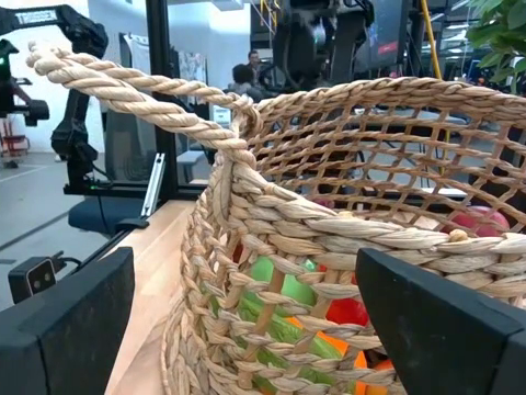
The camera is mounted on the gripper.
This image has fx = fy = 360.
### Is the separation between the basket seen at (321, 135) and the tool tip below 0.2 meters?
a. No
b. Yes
a

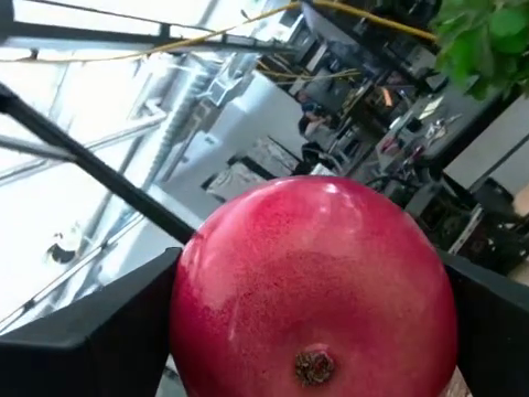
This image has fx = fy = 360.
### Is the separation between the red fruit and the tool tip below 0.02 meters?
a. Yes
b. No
b

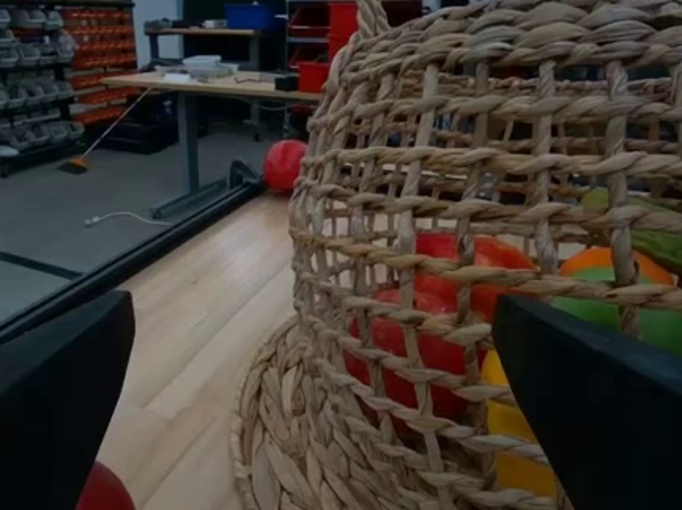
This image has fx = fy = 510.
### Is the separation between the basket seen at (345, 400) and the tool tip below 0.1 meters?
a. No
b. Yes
a

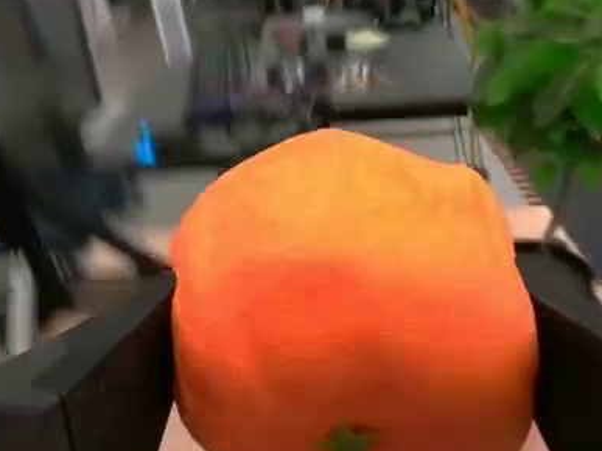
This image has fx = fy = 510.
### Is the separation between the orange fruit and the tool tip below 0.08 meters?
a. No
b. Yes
b

